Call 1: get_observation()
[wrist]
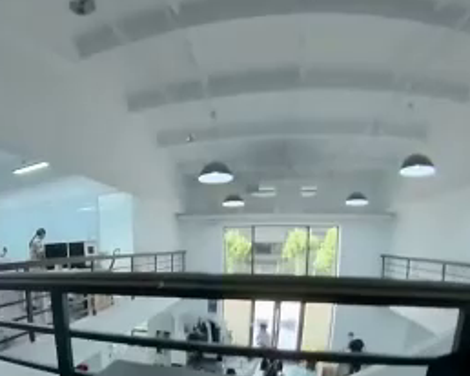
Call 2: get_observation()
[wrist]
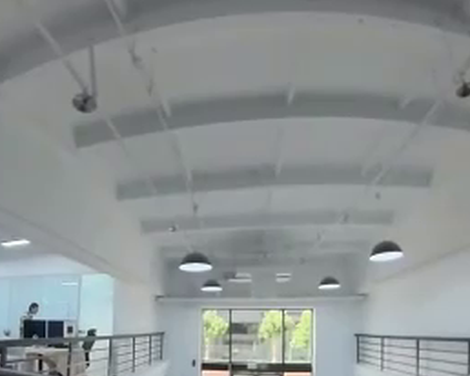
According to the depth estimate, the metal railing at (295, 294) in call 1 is 2.5 feet from the camera.
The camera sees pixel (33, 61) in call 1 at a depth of 8.8 feet.
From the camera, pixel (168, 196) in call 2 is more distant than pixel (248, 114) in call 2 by 4.2 feet.
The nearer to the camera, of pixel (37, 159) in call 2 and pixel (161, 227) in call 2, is pixel (37, 159) in call 2.
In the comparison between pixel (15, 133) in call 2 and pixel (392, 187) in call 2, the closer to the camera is pixel (15, 133) in call 2.
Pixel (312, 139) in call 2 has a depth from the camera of 14.8 feet.
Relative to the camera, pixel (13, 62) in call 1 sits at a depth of 7.7 feet.
